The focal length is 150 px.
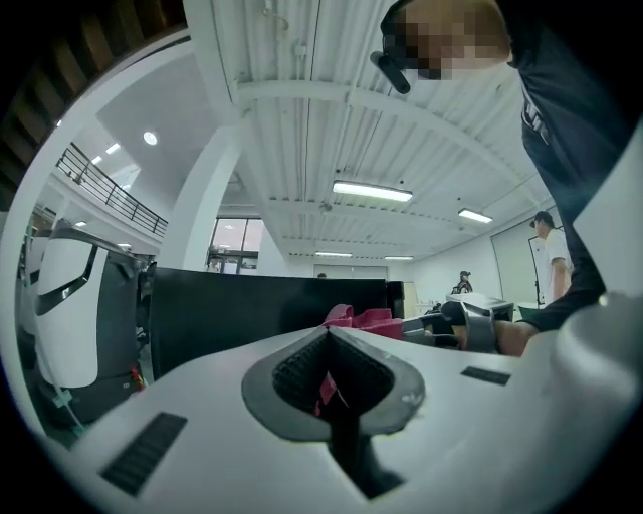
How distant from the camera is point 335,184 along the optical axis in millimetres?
1915

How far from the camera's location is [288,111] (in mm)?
1253

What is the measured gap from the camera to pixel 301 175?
219.3 cm

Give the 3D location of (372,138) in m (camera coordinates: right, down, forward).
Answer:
(0.578, -1.379, 1.543)

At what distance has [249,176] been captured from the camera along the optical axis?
72.30 inches

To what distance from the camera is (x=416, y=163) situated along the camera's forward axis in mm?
1814

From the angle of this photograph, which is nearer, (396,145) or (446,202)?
(396,145)

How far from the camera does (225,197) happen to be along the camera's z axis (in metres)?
5.513

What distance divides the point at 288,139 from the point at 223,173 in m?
0.991

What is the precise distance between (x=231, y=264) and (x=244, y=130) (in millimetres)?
5810

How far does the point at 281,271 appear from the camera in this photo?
5935 mm

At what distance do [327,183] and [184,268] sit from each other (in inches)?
88.25

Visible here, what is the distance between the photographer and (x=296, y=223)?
11.995 feet

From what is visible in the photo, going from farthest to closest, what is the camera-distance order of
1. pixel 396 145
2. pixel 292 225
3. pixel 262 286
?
pixel 292 225, pixel 396 145, pixel 262 286

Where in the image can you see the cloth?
(367, 320)

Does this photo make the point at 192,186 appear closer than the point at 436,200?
Yes

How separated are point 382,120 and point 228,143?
1.582 metres

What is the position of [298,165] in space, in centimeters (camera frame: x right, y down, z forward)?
(-36.9, -125.3, 200.8)
